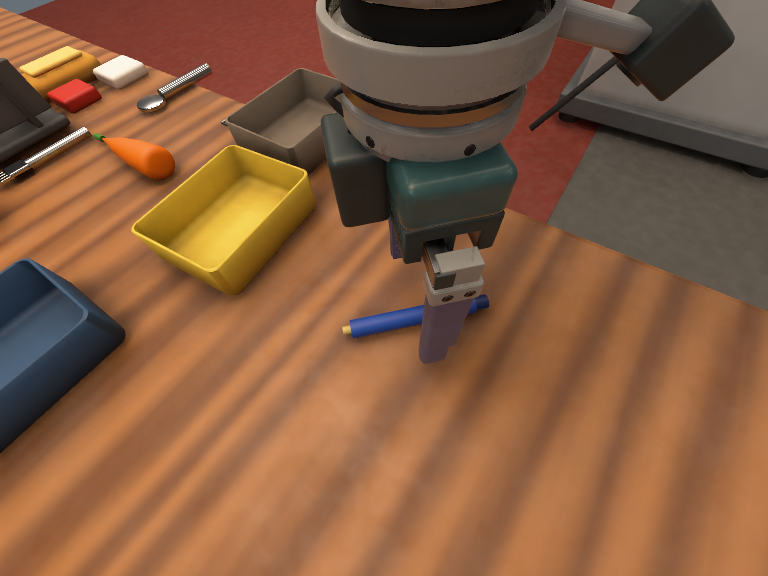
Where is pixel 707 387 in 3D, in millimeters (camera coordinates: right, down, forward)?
(246, 76, 243)

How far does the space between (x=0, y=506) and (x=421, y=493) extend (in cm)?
29.6

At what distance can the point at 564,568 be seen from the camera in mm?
194

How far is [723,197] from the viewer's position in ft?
4.33

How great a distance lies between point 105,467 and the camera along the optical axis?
23.5 cm

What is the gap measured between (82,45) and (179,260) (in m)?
0.67

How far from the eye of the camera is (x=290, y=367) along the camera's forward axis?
10.50 inches

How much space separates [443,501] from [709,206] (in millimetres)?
1743

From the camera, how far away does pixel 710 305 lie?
277mm

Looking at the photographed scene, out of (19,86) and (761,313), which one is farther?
(19,86)

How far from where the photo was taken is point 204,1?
2.71m

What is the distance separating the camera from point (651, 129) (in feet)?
4.71

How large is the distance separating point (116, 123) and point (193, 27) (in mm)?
2856

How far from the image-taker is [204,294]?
308 millimetres

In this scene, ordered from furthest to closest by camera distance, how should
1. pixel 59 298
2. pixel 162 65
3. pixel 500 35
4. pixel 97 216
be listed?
pixel 162 65 → pixel 97 216 → pixel 59 298 → pixel 500 35

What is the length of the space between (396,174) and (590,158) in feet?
5.77

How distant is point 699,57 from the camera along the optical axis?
102 mm

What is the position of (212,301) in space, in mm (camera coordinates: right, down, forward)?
(-162, 13, 303)

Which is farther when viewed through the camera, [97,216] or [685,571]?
[97,216]

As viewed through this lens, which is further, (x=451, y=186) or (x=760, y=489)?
(x=760, y=489)

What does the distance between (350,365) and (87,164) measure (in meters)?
0.45

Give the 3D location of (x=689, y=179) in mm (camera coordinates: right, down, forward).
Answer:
(1317, -468, 1379)

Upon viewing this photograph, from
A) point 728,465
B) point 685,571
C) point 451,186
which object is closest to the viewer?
point 451,186
